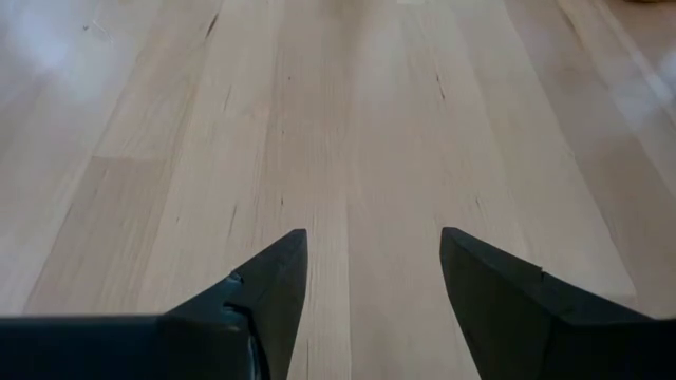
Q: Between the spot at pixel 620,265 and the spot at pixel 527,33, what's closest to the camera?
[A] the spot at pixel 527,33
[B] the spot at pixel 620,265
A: [B]
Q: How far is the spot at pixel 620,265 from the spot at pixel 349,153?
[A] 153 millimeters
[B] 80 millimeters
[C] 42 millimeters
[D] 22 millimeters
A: [A]
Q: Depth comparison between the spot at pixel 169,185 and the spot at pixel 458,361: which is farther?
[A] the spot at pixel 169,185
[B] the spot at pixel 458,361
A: [A]
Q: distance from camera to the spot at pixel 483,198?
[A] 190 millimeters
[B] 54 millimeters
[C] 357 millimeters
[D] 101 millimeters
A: [A]
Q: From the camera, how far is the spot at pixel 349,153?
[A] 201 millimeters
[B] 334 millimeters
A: [A]
